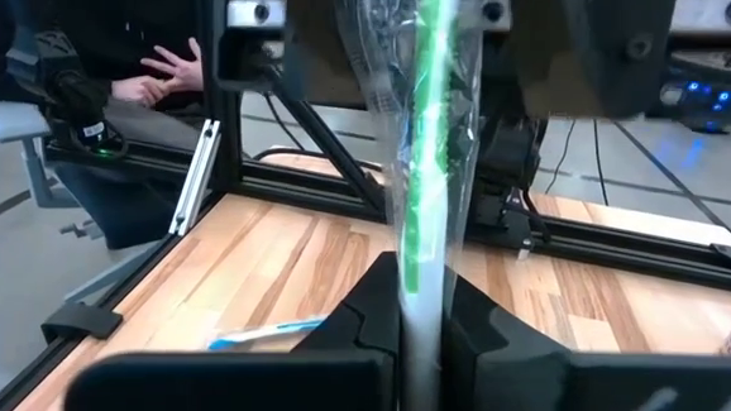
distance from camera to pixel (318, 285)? 0.452 m.
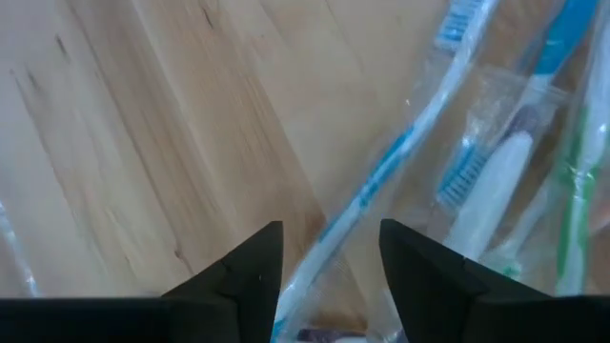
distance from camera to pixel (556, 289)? 0.110 m.
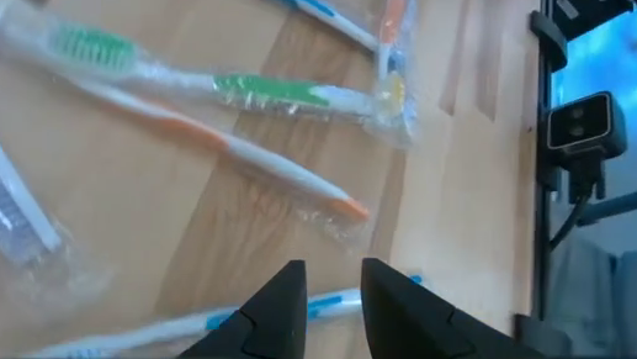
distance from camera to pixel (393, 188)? 0.232 m.
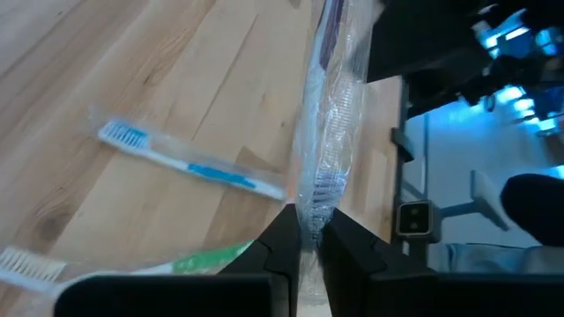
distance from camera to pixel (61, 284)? 0.162 m.
